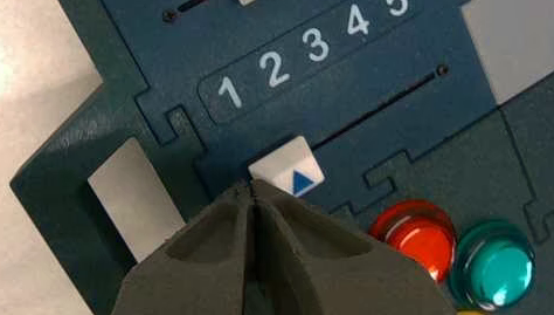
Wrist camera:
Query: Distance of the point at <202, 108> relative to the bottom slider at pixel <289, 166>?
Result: about 3.1 cm
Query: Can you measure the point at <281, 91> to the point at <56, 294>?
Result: about 15.5 cm
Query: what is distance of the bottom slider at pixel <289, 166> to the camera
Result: about 15.3 cm
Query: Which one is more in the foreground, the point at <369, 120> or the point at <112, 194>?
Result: the point at <369, 120>
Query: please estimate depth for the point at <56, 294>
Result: about 23.3 cm
